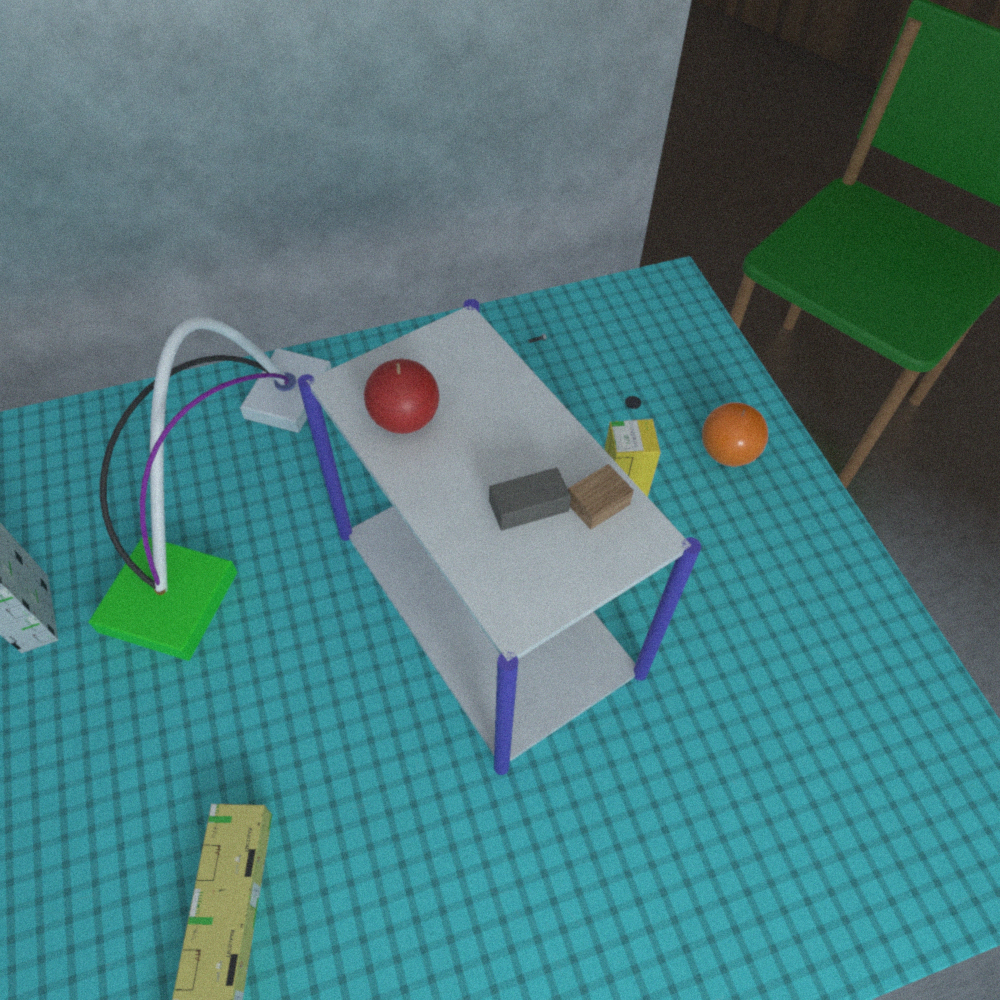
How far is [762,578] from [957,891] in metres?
0.353

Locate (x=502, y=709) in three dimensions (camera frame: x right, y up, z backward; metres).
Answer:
(0.002, -0.170, -0.692)

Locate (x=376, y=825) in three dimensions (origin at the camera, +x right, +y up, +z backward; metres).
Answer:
(-0.119, -0.313, -0.821)

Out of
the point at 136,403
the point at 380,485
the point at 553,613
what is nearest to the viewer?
the point at 553,613

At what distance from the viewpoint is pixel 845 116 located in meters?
2.864

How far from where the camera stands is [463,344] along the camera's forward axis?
79.9 cm

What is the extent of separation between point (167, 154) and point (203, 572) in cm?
52.7

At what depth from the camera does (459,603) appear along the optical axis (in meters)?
0.944

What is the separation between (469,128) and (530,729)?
79.8 cm

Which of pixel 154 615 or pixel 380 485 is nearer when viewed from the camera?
pixel 380 485

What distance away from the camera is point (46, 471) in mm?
1042

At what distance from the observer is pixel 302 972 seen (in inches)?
29.62

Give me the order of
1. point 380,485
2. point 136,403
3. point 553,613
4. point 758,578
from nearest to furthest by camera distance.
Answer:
point 553,613 < point 380,485 < point 136,403 < point 758,578

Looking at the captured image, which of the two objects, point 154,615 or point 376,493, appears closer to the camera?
point 154,615

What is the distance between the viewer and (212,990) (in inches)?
28.00

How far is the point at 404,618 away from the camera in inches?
36.72

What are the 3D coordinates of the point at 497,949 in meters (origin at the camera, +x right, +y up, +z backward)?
(-0.002, -0.403, -0.765)

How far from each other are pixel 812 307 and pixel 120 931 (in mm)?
1570

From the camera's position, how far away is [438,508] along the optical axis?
2.293 feet

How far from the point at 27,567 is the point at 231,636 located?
22.4 cm

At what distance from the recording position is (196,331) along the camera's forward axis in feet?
4.228

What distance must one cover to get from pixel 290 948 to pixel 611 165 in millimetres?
1107
